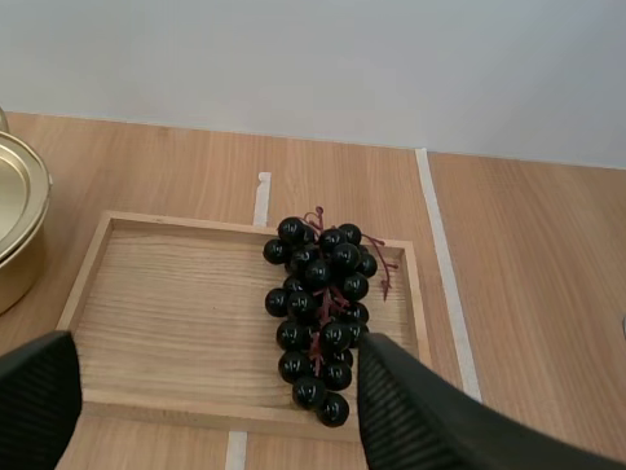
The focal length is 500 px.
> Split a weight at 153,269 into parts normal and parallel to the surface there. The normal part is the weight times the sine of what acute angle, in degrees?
90°
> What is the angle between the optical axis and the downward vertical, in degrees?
41°
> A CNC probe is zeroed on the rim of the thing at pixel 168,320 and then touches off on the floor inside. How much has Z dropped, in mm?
15 millimetres
